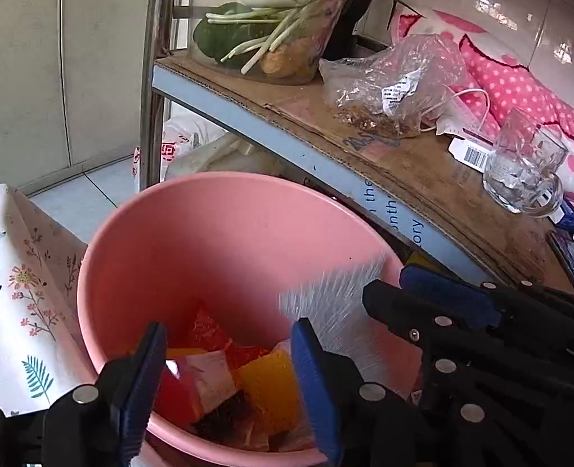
### What is the depth value of the pink bin seen at (211, 180)? Roughly is fine. Write numbers in words.
Twenty-seven centimetres.

### please estimate depth for the plastic bag seen at (391, 79)
Roughly is fine. Write numbers in words.
Thirty centimetres.

### If I'm looking through this camera, how far away is the cardboard-lined shelf seen at (403, 152)? Roughly is fine. Write numbers in words.
Thirty-four centimetres.

### depth of pixel (510, 185)
Roughly is fine. Write numbers in words.
Thirty-one centimetres.

### I want to know how far the pink bin seen at (211, 180) is from the plastic bag seen at (391, 79). Roughly is fine. Write numbers in words.
Twenty centimetres.

### Would you say pixel (145, 375) or pixel (486, 157) is farther from the camera?
Pixel (486, 157).

### Can you tell how far pixel (23, 458) is from the camera? Roughly is fine. Write numbers in words.
Five centimetres.

